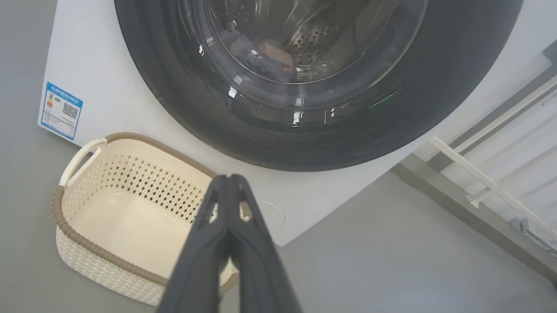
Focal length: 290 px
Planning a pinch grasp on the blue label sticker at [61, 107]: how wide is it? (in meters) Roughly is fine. 0.07 meters
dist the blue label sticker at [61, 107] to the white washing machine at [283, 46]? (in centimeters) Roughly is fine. 40 centimeters
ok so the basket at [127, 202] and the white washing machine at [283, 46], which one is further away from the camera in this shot The basket
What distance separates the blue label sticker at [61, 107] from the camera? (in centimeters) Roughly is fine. 52 centimeters
